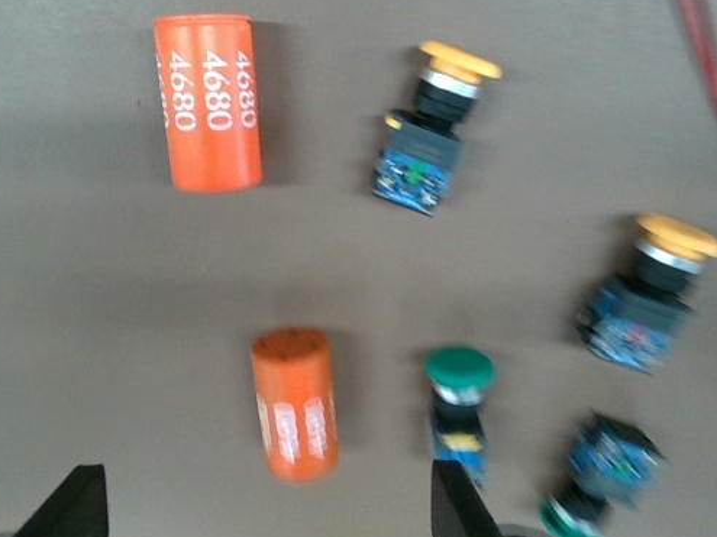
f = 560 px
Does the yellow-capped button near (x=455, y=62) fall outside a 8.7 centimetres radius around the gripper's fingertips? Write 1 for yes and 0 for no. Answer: 1
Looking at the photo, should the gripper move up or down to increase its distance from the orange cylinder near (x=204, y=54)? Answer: down
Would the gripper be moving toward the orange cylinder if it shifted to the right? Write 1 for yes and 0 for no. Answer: 0
